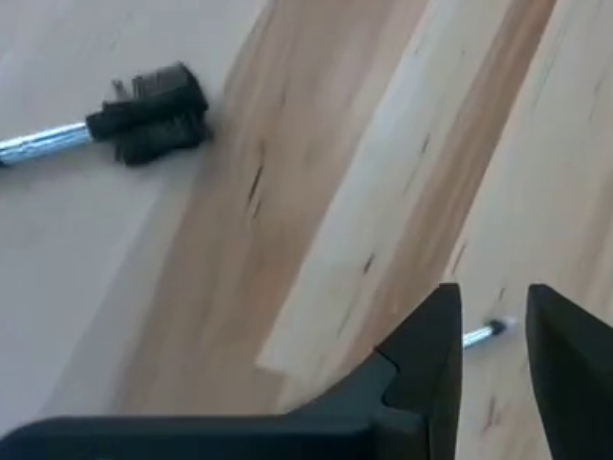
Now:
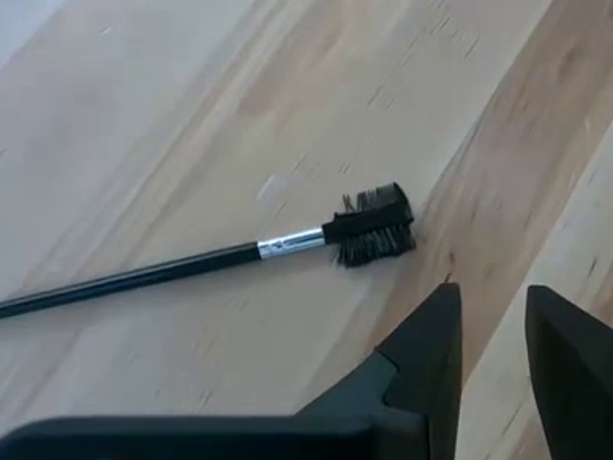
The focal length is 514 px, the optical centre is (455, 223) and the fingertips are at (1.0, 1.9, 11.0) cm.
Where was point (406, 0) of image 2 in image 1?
out of view
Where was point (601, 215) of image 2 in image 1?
[432, 87]
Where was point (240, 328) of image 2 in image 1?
out of view
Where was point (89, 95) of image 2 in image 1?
out of view
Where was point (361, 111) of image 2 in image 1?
out of view
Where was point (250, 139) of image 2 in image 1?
out of view
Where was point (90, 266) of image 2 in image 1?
out of view
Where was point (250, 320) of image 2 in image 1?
[3, 240]
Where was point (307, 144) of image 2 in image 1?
[49, 15]
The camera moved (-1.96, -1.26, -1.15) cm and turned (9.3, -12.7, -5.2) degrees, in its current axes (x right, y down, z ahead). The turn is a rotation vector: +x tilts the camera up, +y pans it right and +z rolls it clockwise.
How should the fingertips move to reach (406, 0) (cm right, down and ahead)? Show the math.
Match in image 1: out of view, so can't triangulate
Depth ≈ 18.8 cm
Right of the camera = (x − centre x) × depth / focal length = (406 − 455) × 18.8 / 514 = -1.8 cm
Down from the camera = (y − centre y) × depth / focal length = (0 − 223) × 18.8 / 514 = -8.2 cm
Offset = (right, down, depth) − fingertips = (-1.8, -8.2, 18.8) − (1.0, 1.9, 11.0) = (-2.8, -10.1, 7.8) cm
Between the fingers? no
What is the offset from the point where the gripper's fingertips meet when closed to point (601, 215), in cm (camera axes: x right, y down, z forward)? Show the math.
Match in image 1: (432, 87)
Lens distortion: small
Without the rotation = (432, 87) rotated by (-9.3, 12.7, 5.2) degrees = (555, 176)
Disparity in x = 555 − 601 = -46 px
Pixels from centre = 555 − 455 = 100 px
Depth = (focal length × move right − pixels from centre × move ahead) / disparity = (514 × (-1.96) − 100 × (-1.15)) / (-46) = (-1007.44 − (-115)) / (-46) = -892.44 / (-46) = 19.4 cm
Right of the camera = (x − centre x) × depth / focal length = (601 − 455) × 19.4 / 514 = 5.5 cm
Down from the camera = (y − centre y) × depth / focal length = (215 − 223) × 19.4 / 514 = -0.3 cm
Offset = (right, down, depth) − fingertips = (5.5, -0.3, 19.4) − (1.0, 1.9, 11.0) = (4.5, -2.2, 8.4) cm
Between the fingers? no
